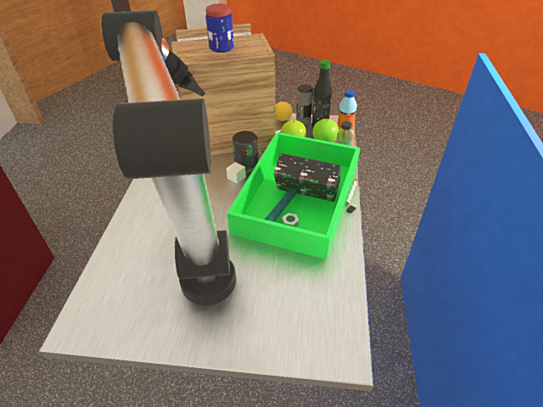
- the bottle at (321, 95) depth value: 1.32 metres
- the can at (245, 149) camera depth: 1.18 metres
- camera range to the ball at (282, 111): 1.41 metres
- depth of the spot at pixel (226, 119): 1.24 metres
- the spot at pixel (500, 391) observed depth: 1.01 metres
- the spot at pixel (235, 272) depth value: 0.94 metres
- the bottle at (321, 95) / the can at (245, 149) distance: 0.34 metres
